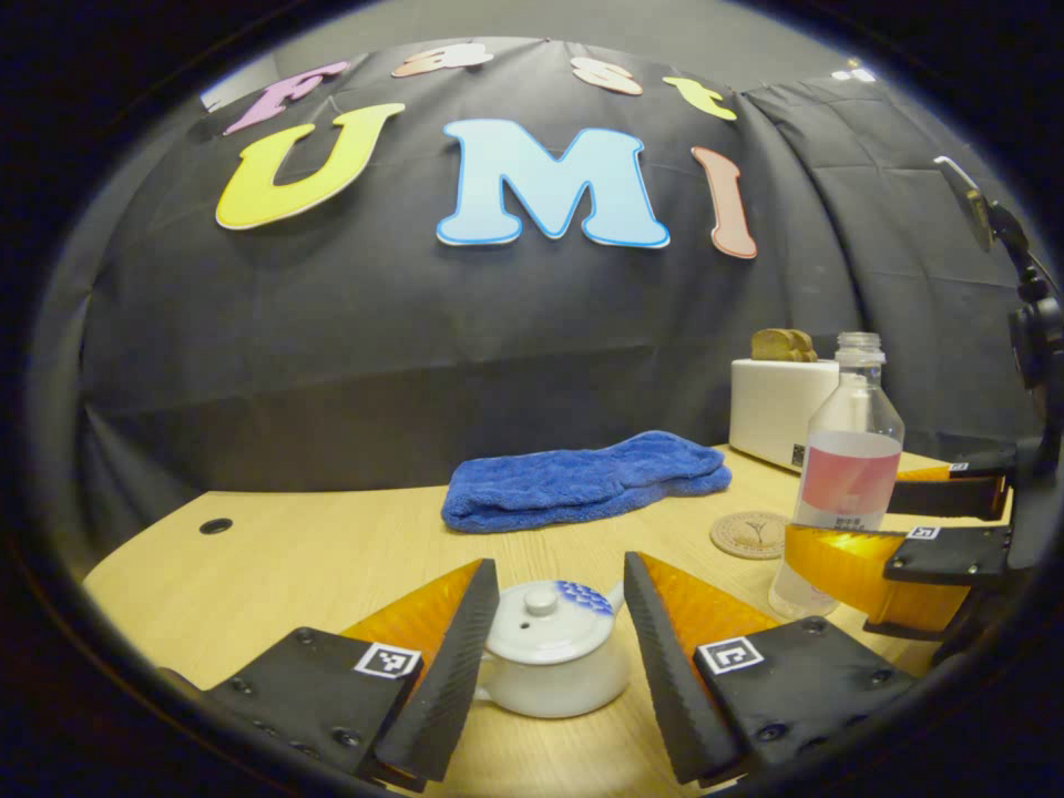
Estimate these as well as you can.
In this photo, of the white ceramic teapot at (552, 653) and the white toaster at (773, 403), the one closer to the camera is the white ceramic teapot.
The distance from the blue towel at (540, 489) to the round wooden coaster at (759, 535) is 24.5 cm.
